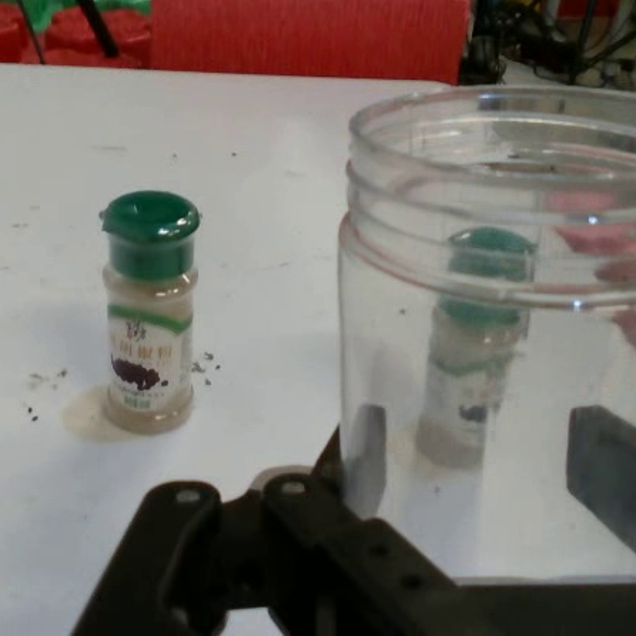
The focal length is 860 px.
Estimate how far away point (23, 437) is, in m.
0.37
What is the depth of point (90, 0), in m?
0.89
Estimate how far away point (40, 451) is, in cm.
36.6
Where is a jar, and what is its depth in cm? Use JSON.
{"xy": [150, 226], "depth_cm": 32.7}
